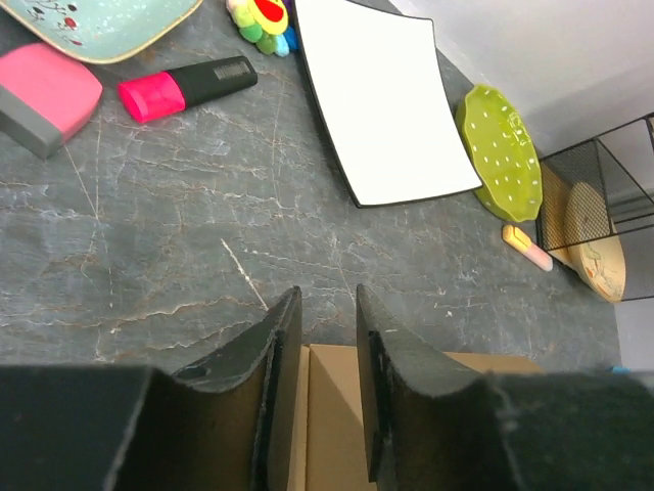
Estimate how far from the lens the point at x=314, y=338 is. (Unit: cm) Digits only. 30.3
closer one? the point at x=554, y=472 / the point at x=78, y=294 point at x=554, y=472
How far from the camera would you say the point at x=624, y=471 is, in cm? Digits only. 2.9
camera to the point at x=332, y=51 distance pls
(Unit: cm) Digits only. 36.7
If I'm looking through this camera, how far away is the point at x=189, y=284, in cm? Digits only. 25.2
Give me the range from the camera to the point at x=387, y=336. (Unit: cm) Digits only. 9.8
